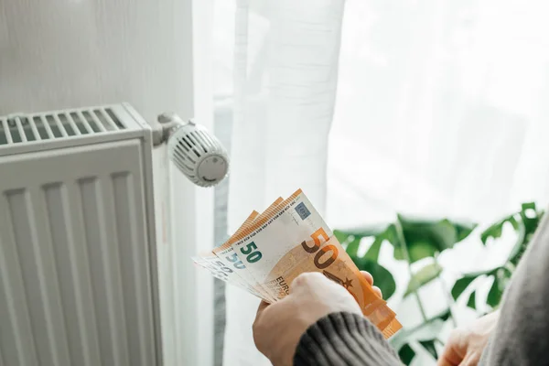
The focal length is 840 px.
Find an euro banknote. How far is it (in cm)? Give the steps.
Position in the image: (294, 255)
Edges: (235, 233), (400, 325)
Span in the image = sqrt((400 - 235)^2 + (325 - 233)^2) = 189 px
Real span ≈ 13.5 cm
Distance = focal length * real span / span in the image = 840 * 13.5 / 189 = 60.0 cm
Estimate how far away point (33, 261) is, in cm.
62.4
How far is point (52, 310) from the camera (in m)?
0.647
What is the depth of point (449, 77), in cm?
71.7
